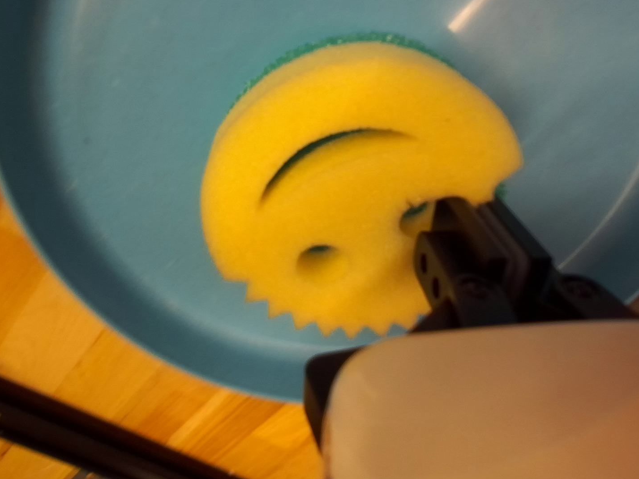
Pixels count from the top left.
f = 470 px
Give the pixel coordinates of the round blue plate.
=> [108, 185]
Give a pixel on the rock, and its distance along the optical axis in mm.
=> I don't see the rock anywhere in the frame.
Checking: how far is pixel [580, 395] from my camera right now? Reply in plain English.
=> About 71 mm.
